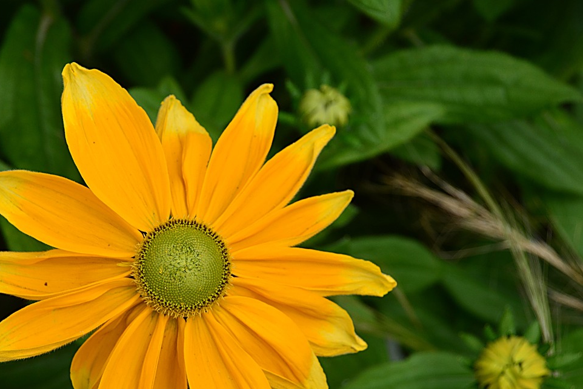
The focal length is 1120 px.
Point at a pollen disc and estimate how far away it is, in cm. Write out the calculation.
Position in the image: (182, 268)
Opposite edges: (153, 307), (209, 229)
Size in the image = √((209 − 153)² + (307 − 229)²) = 96 px
Actual size ≈ 2.3 cm
Depth = focal length × actual size / size in the image = 1120 × 2.3 / 96 = 26.8 cm
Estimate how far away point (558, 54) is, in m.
0.373
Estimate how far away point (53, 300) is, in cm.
24.4
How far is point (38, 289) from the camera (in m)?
0.248
